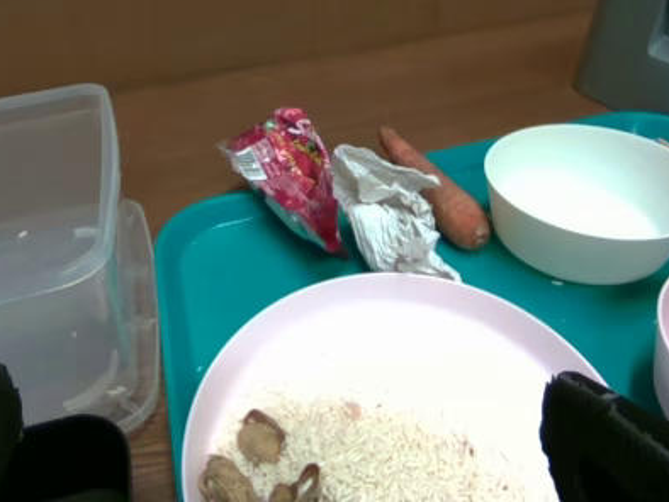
Q1. Judging by the image, which way, down or up, should the red snack wrapper go to reach the teal tray at pixel column 236, row 262?
A1. down

Q2. To keep away from the teal tray at pixel column 236, row 262, should the gripper head left or head right?
A2. right

